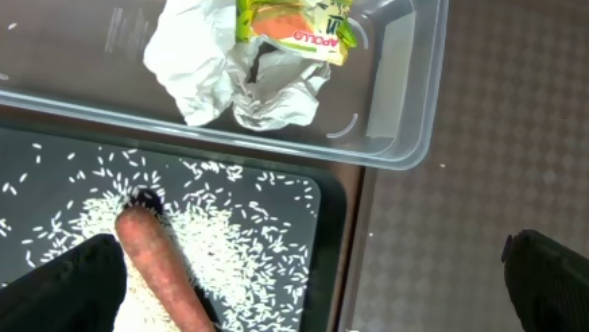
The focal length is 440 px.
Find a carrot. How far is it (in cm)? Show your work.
Location: (154, 255)
Opposite edges: (152, 288), (183, 268)
Size in pixels = √((183 - 152)² + (288 - 268)²) = 37 px
True size ≈ 2.4 cm
Distance = focal length · true size / size in pixels = 440 · 2.4 / 37 = 28.5 cm
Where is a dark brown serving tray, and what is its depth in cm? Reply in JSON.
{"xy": [549, 161], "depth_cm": 39.2}
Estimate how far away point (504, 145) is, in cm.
38.4
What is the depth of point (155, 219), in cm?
30.4
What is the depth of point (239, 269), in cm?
32.8
